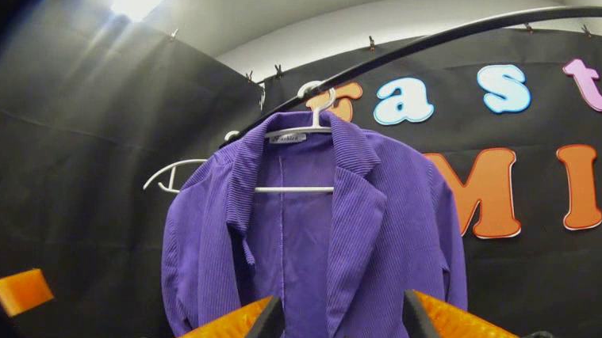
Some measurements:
> Need to know the nearer one: point column 309, row 247 or point column 527, row 225. Return JSON.
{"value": "point column 309, row 247"}
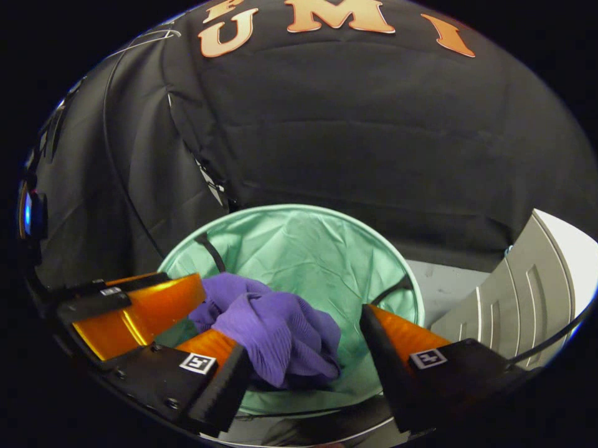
> Need to know the nearer one: the hamper at column 306, row 209 or point column 369, row 158. Return JSON.
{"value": "hamper at column 306, row 209"}
